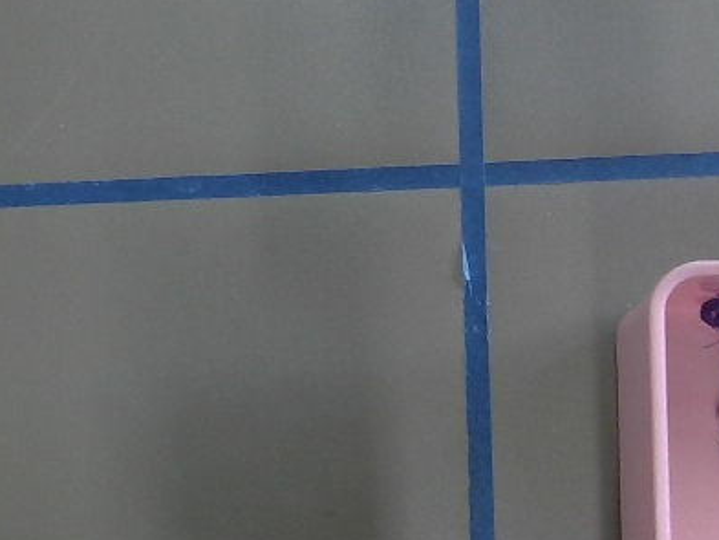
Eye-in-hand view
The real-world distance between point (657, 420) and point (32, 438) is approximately 0.260 m.
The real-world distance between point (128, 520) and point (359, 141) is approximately 0.188 m.
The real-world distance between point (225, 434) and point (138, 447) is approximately 0.038 m.
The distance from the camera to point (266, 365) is 0.357 m.
